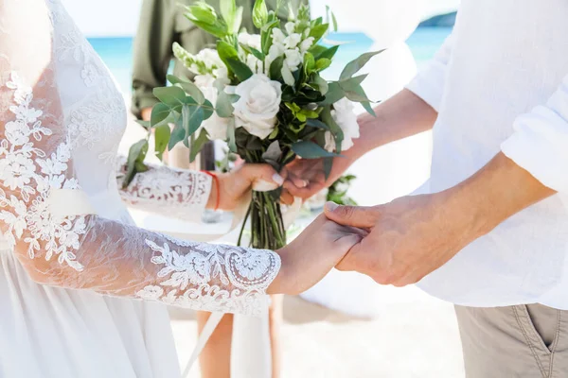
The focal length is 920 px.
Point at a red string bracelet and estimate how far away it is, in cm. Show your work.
Position in the image: (217, 186)
Endpoints: (210, 172), (218, 209)
Apparent size = sqrt((218 - 210)^2 + (209 - 172)^2) = 38 px
Actual size: about 5.5 cm
Distance = focal length * actual size / apparent size = 920 * 5.5 / 38 = 133.2 cm
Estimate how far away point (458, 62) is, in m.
1.127
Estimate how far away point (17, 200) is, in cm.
94.3
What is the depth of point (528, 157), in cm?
100.1
